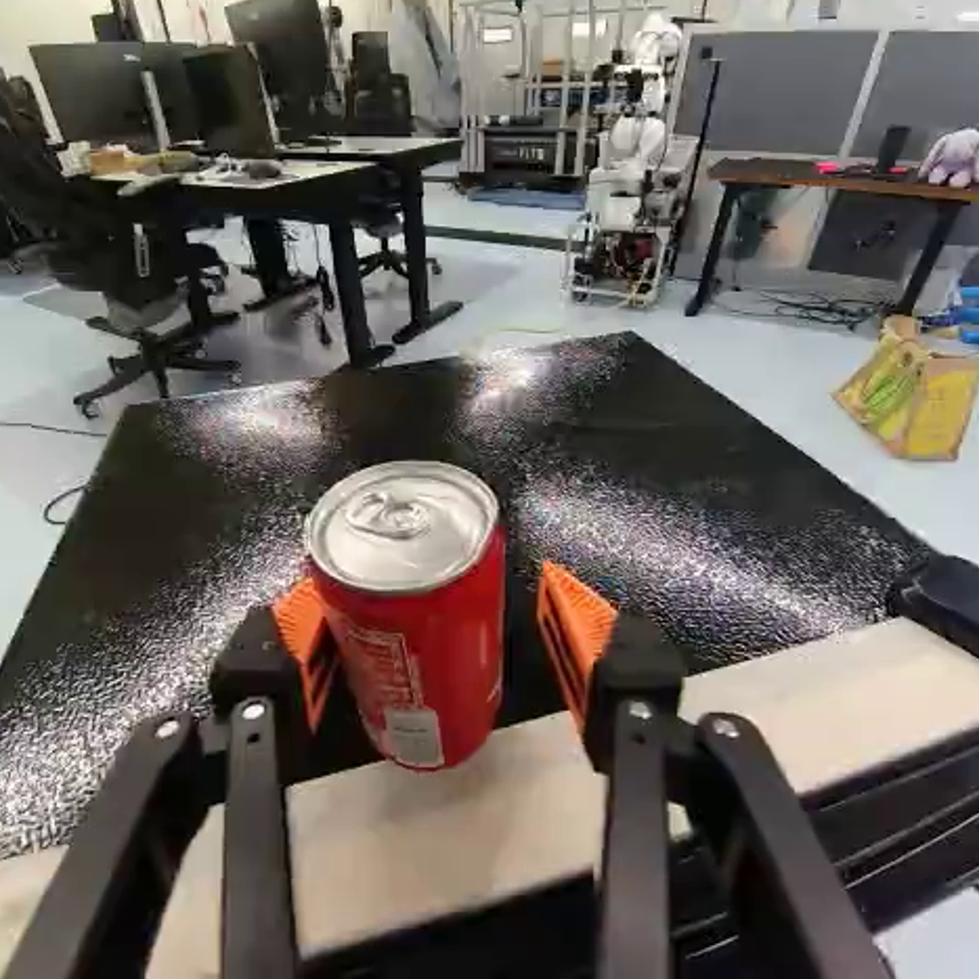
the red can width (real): 5.3 centimetres
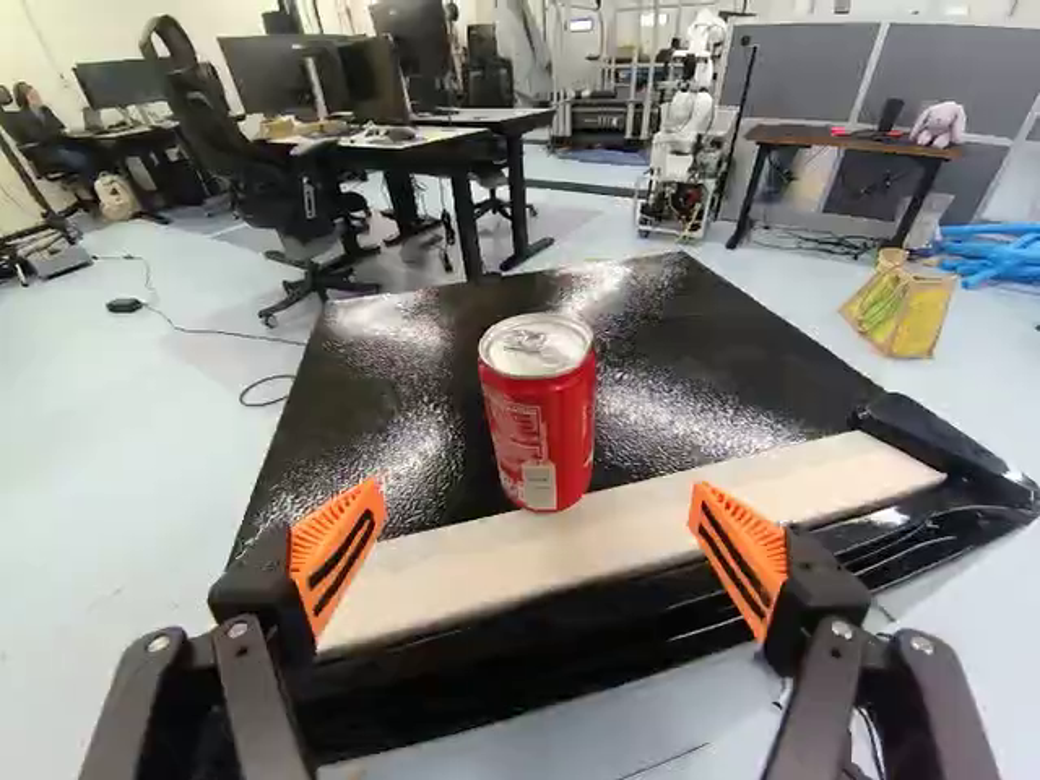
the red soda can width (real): 5.3 centimetres
